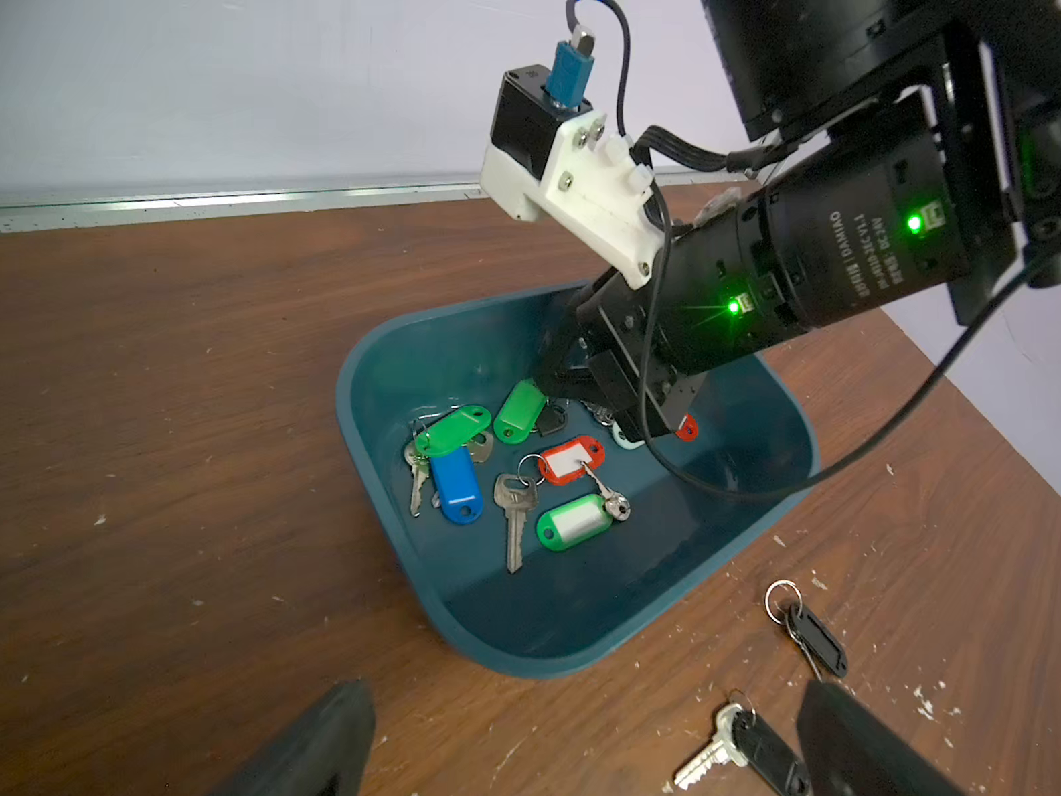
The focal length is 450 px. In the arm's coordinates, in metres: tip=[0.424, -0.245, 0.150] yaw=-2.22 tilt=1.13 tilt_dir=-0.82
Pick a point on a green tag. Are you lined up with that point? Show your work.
Green tag: pixel (522, 409)
Spot straight below the gripper: (475, 740)
Gap right in the picture ≈ 0.006 m
Gap up in the picture ≈ 0.160 m
Picture right, in the arm's axes = (cos(yaw), sin(yaw)) = (cos(-2.22), sin(-2.22)) = (-0.605, -0.797)
Picture up, in the arm's axes = (-sin(yaw), cos(yaw)) = (0.797, -0.605)
Move = gap right * picture right + gap up * picture up = 0.006 * (-0.605, -0.797) + 0.160 * (0.797, -0.605) = (0.124, -0.102) m
New position = tip + move = (0.424, -0.245) + (0.124, -0.102) = (0.548, -0.347) m
Length of the move = sqrt(0.124^2 + (-0.102)^2) = 0.161 m
Lined up (within 0.02 m)? 0.161 >= 0.02, so no
